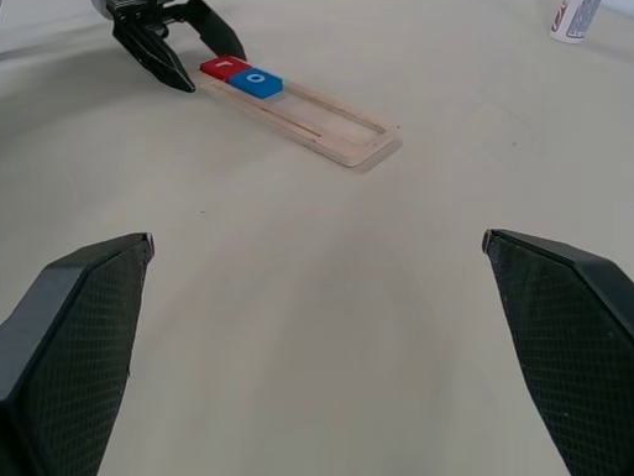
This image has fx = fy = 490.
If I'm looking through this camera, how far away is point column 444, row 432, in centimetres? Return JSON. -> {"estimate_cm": 18.8}
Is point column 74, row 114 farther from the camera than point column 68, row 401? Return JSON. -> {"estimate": true}
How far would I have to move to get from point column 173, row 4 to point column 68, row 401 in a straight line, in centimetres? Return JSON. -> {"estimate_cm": 39.9}
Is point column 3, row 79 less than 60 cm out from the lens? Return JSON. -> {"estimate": true}
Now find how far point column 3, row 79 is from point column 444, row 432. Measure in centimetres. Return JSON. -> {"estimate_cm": 40.6}
